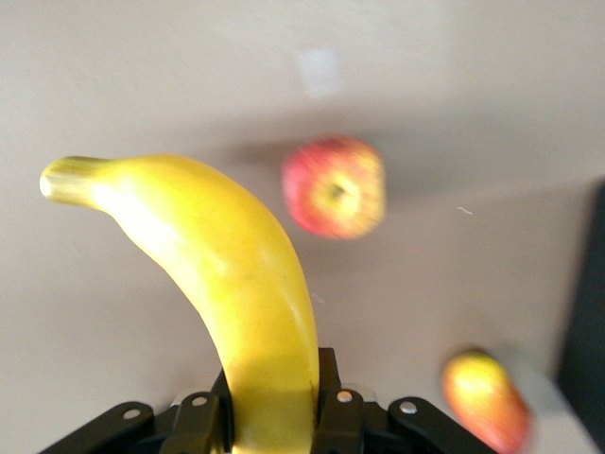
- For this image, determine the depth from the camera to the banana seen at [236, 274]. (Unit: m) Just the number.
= 0.110
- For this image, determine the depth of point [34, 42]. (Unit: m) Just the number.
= 0.249
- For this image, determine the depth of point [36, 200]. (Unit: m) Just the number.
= 0.295
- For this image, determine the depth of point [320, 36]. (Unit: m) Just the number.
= 0.248
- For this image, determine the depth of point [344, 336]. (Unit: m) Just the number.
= 0.346
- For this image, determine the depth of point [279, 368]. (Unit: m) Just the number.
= 0.116
